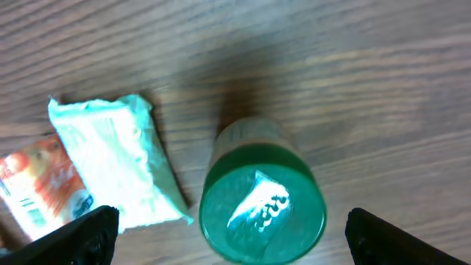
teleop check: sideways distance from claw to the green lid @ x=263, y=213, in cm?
1.5 centimeters right
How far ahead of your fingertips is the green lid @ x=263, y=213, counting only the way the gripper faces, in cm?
1.6 centimeters
